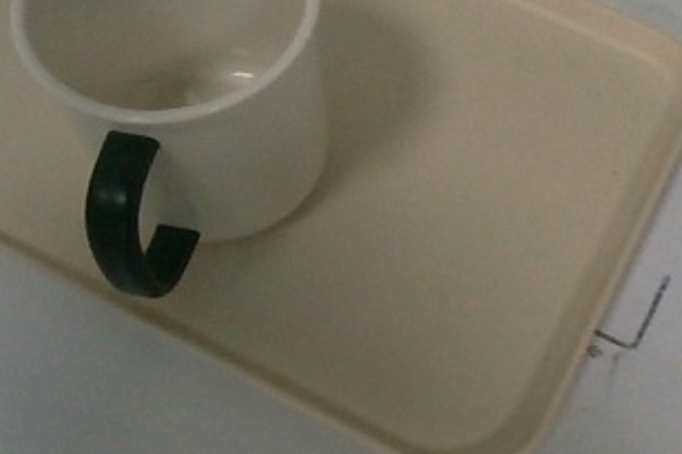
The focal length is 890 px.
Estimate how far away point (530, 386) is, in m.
0.32
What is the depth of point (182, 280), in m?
0.33
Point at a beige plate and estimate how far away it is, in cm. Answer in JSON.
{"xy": [514, 120], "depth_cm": 37.5}
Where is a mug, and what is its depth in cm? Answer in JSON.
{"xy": [164, 5], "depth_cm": 32.1}
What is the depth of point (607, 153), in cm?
37.2
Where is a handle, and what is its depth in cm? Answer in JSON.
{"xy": [140, 271], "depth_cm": 28.1}
